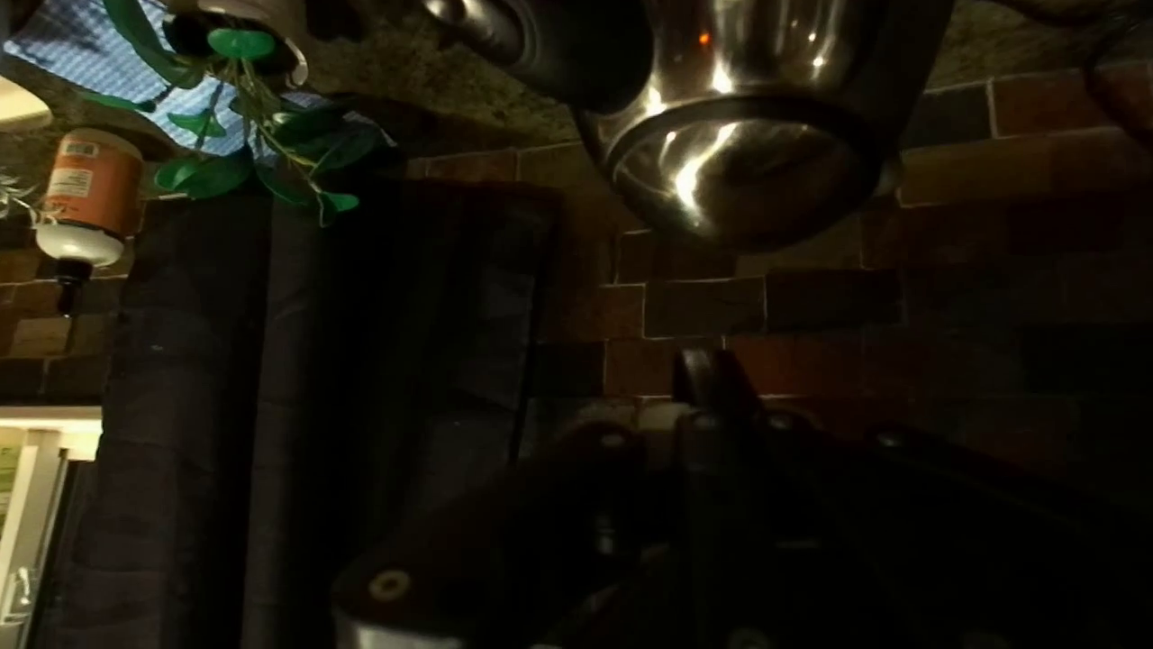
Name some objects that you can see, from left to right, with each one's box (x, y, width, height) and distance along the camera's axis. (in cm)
- white window: [0, 407, 102, 242], 86.5 cm
- blue checkered cloth: [4, 0, 322, 155], 50.9 cm
- orange and white bottle: [36, 128, 107, 187], 62.9 cm
- black curtain: [38, 176, 515, 473], 54.9 cm
- green potted plant: [85, 0, 299, 225], 42.7 cm
- stainless steel kettle: [423, 0, 530, 249], 18.3 cm

